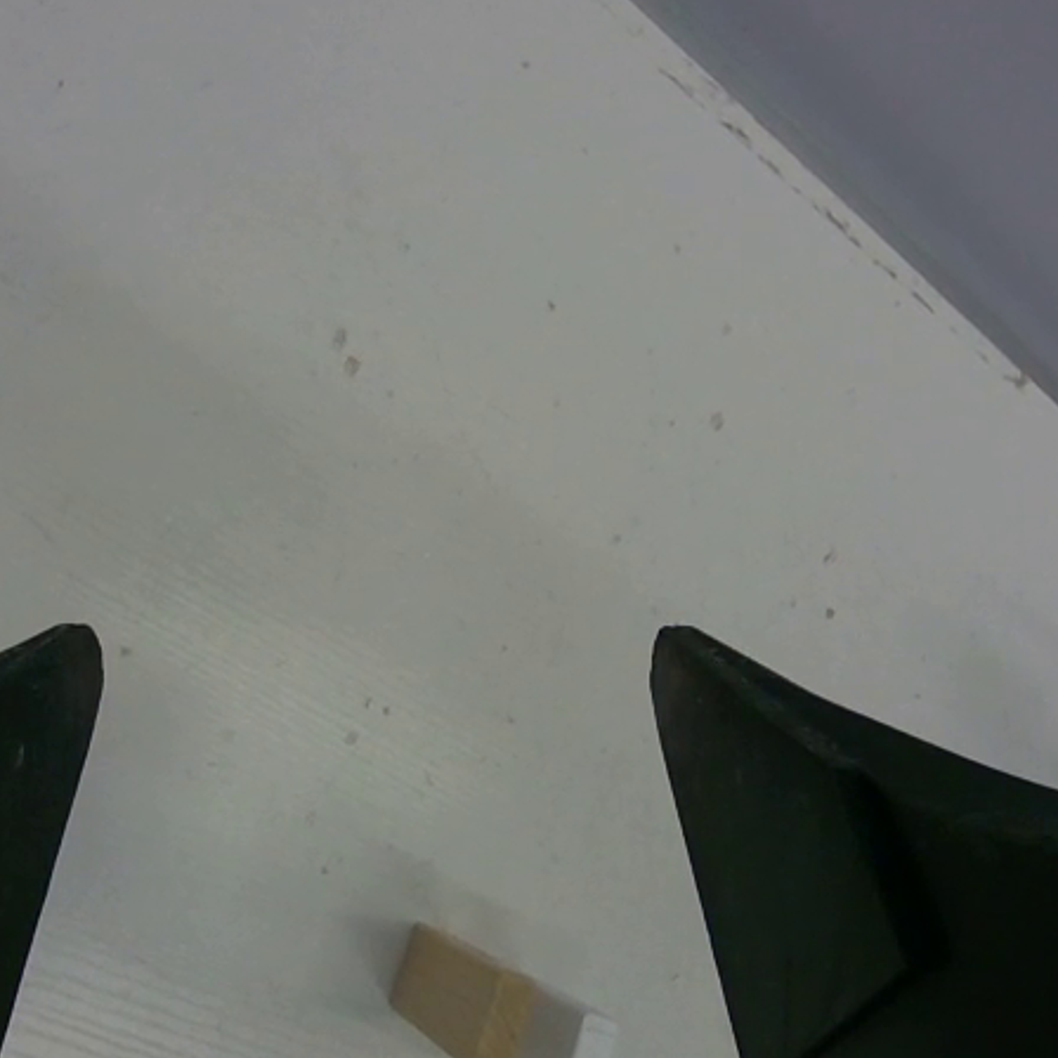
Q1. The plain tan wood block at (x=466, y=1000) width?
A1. 3.4 cm

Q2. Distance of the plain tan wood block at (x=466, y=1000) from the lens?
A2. 28.9 cm

